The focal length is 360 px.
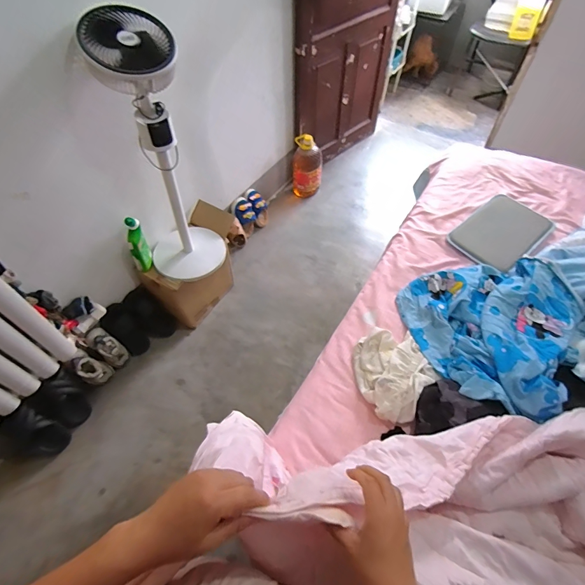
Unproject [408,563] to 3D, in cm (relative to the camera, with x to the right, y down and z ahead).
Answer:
(12.0, 28.0, 36.7)

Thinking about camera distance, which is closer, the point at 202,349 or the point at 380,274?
the point at 380,274

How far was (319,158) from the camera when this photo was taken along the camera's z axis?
2102 millimetres

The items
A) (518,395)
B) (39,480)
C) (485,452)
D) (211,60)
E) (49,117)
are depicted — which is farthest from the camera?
(211,60)

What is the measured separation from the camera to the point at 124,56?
977mm

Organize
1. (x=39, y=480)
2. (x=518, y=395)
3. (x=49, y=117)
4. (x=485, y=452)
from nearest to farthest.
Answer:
(x=485, y=452) → (x=518, y=395) → (x=49, y=117) → (x=39, y=480)

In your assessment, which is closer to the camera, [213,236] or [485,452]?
[485,452]

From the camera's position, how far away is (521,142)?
2.202 meters

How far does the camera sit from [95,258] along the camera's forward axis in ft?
4.264

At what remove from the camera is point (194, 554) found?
1.114 feet

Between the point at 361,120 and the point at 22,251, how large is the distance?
221.1 centimetres

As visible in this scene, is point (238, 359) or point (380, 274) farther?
point (238, 359)

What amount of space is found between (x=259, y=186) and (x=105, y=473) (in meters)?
1.551

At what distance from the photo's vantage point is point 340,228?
2.108 metres

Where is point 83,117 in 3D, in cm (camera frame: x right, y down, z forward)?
(-59.7, -50.2, 106.1)

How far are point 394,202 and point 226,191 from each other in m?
1.380

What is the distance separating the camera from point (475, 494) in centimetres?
68.4

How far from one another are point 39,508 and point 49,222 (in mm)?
962

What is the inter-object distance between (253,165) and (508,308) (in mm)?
1450

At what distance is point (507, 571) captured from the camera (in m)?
0.619

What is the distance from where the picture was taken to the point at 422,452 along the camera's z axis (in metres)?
0.725

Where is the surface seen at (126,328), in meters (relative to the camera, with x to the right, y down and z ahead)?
(-0.688, 0.151, 1.534)

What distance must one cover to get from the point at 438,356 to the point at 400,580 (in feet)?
2.174
